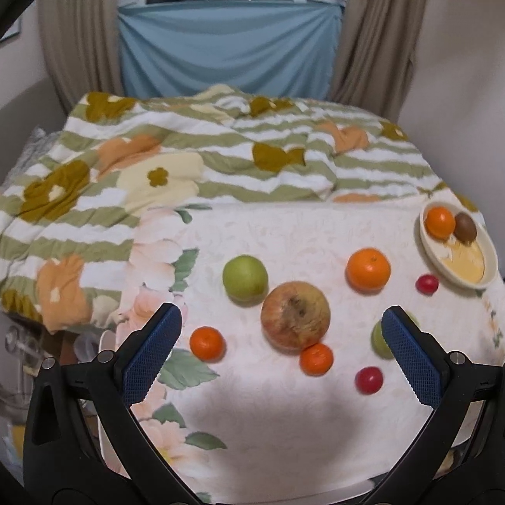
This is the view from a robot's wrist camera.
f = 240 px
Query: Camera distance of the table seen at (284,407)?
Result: 20.7 cm
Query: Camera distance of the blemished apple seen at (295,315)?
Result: 21.7 cm
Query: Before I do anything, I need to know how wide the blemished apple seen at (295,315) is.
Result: 7.2 cm
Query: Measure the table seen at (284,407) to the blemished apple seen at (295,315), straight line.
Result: 10.8 cm
